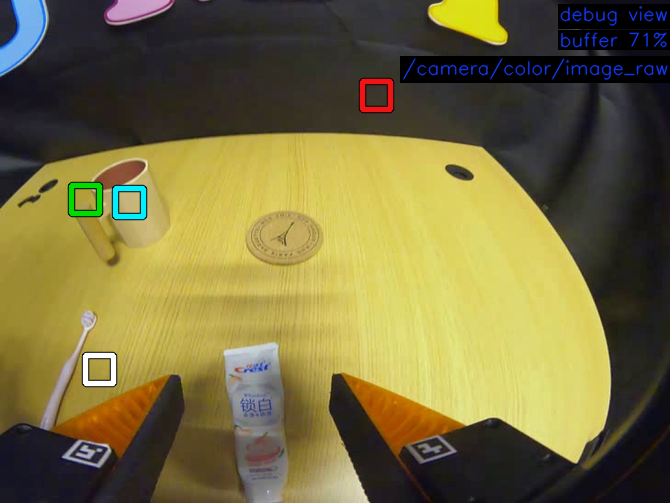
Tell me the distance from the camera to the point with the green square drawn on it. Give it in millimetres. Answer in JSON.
{"estimate_mm": 385}

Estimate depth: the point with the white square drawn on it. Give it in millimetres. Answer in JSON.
{"estimate_mm": 201}

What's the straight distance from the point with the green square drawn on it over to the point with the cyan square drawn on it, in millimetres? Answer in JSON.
{"estimate_mm": 233}

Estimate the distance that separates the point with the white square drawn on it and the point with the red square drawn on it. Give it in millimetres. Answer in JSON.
{"estimate_mm": 629}

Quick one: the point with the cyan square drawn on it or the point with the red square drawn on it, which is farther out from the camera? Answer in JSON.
{"estimate": "point with the red square drawn on it"}

